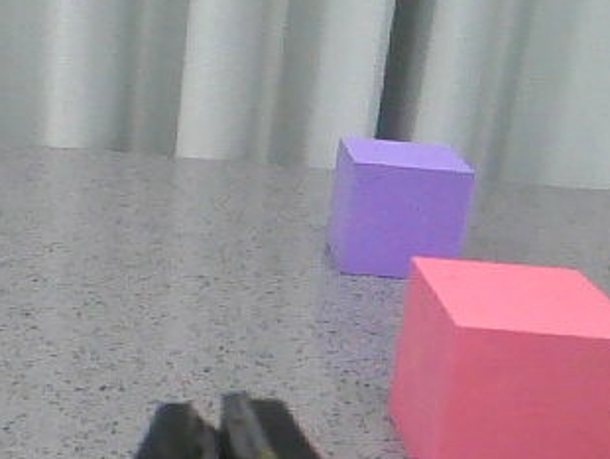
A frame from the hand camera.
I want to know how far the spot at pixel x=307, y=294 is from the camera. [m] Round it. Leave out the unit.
0.47
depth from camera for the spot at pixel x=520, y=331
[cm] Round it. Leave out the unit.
29
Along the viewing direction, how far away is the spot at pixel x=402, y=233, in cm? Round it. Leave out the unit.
50
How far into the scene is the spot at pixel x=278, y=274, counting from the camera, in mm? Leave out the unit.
490
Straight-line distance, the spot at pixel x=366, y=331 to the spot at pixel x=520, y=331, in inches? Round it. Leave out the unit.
6
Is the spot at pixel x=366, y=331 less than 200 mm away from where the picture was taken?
nope
